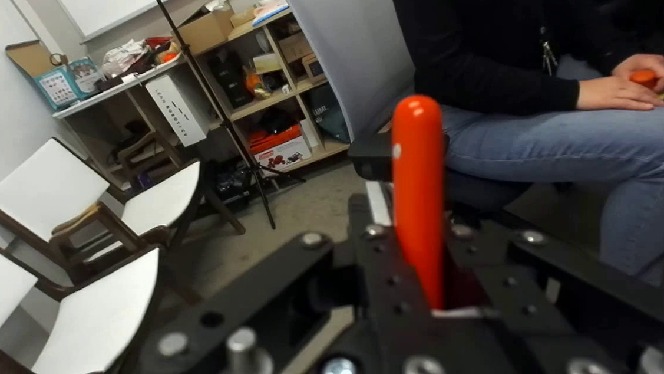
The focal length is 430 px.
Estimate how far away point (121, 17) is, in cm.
225.4
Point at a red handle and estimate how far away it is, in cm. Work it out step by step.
Position in the image: (416, 122)
Edges: (394, 202), (443, 202)
Span in the image = 443 - 394 = 49 px
True span: about 1.3 cm
Depth = focal length * true span / span in the image = 430 * 1.3 / 49 = 11.4 cm
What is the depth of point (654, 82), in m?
0.86
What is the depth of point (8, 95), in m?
1.97
